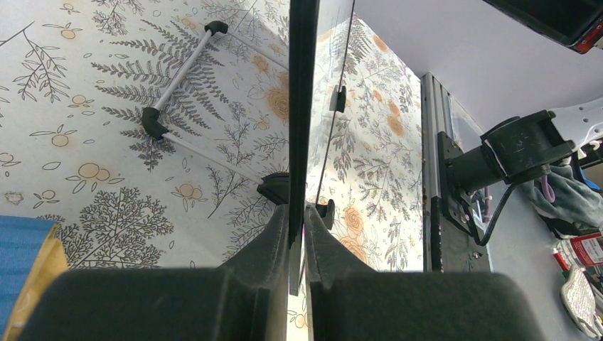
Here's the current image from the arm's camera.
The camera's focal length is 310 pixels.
### What depth does the camera see the surface at (69, 129) at? Answer in a sentence.
I'd estimate 19.2 cm.

### Pick the farther one: the surface at (224, 178) or the surface at (349, 175). Answer in a sentence.
The surface at (349, 175) is more distant.

### Please tell me the depth of the surface at (48, 60) as seen from the camera. Tell me briefly.
Depth: 20.3 cm.

### What depth would a depth sensor at the camera report for the surface at (378, 143)? Answer in a sentence.
It's 42.8 cm away.

### Of the surface at (404, 262) and the surface at (397, 159), which is a longer way from the camera? Tell me briefly.
Probably the surface at (397, 159).

### How far is the surface at (349, 175) located from the surface at (224, 178)? Tell me briefly.
15.8 cm or so.

